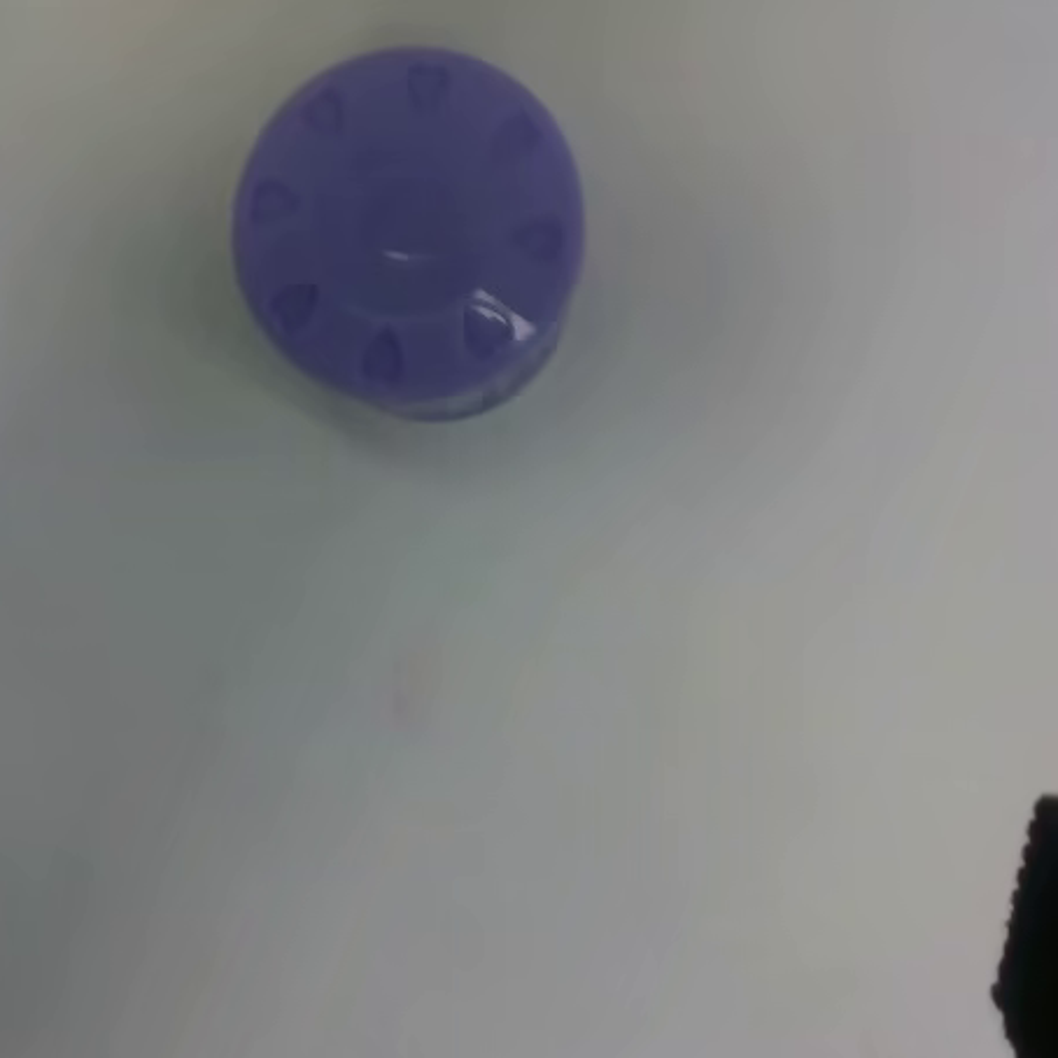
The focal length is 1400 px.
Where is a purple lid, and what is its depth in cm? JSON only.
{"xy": [411, 208], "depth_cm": 28.7}
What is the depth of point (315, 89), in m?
0.292
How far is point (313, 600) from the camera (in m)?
0.326
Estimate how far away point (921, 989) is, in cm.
29.7
